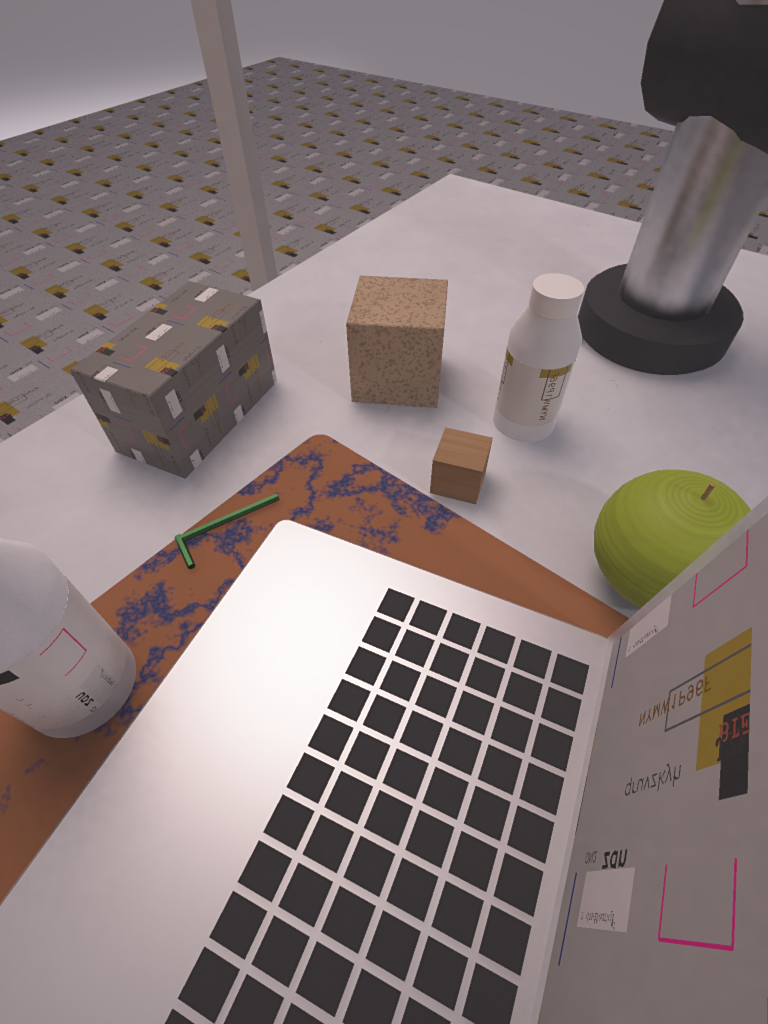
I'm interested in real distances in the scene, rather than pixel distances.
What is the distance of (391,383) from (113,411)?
191 millimetres

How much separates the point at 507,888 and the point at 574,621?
5.37 inches

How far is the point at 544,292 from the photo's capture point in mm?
316

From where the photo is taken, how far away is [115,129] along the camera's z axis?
3699 mm

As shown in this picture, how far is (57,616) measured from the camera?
21.5 cm

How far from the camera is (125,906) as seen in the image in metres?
0.21

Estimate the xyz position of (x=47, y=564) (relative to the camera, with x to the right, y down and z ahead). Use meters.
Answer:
(-0.136, 0.021, 0.216)

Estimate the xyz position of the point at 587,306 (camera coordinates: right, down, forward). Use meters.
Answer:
(0.172, -0.173, 0.451)

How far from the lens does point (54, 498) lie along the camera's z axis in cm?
36.0

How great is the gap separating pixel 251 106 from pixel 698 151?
187.32 inches

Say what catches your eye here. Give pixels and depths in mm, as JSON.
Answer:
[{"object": "cube", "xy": [460, 465], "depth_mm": 332}, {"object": "box", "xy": [180, 376], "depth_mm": 332}]

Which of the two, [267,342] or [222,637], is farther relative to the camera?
[267,342]

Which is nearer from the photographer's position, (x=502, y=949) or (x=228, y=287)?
(x=502, y=949)

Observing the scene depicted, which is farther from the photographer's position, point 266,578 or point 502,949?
point 266,578

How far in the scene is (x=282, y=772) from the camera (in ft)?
0.79

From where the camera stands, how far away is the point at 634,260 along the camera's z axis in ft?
1.39

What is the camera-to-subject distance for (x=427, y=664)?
0.27m

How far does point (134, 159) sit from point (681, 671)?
4221mm
